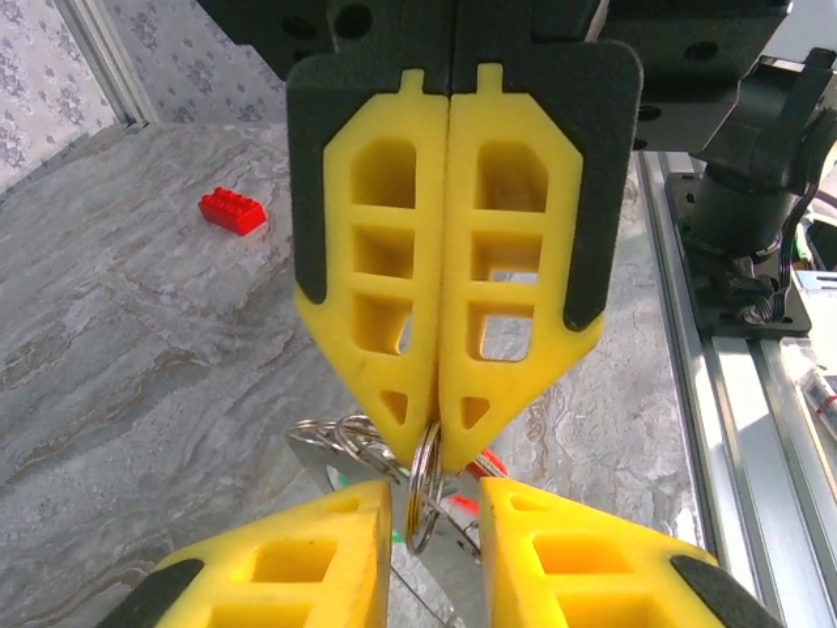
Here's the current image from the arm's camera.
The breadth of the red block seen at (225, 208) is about 0.034 metres.
